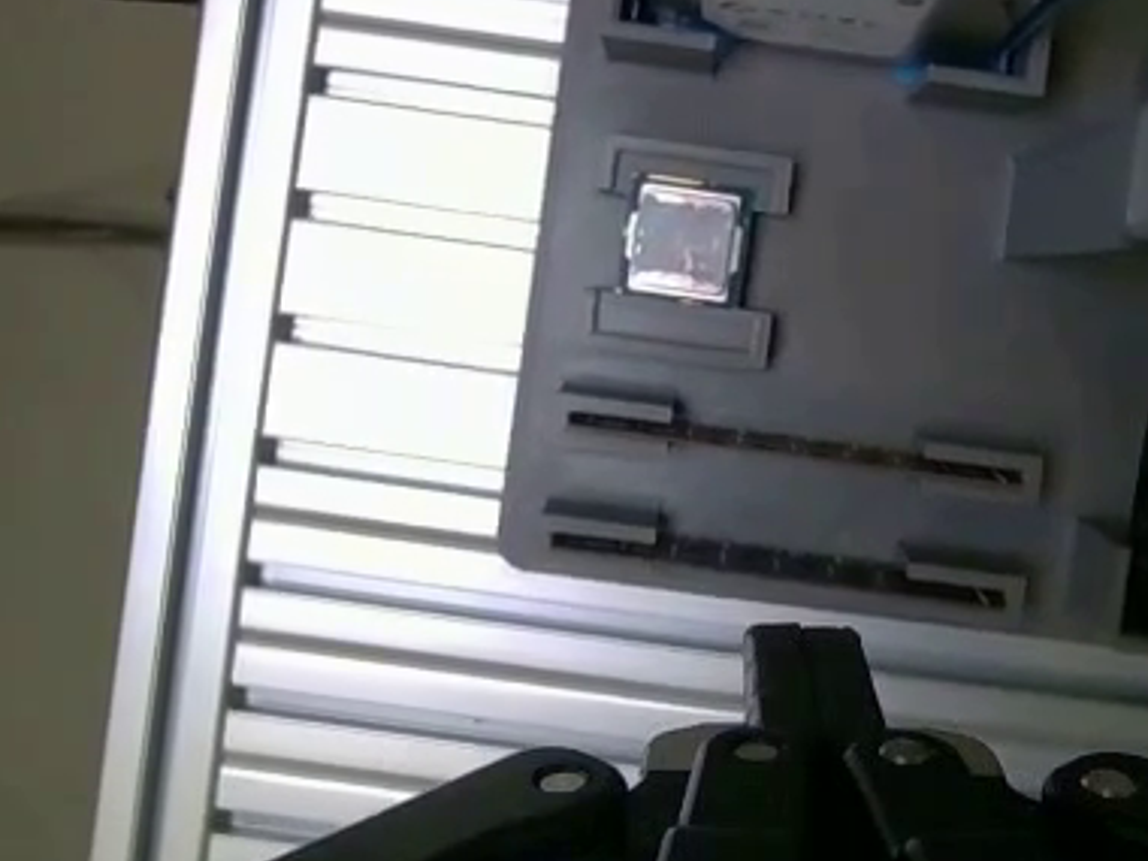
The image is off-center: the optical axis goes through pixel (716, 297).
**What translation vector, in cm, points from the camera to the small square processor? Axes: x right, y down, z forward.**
(-1.1, -1.7, 35.7)

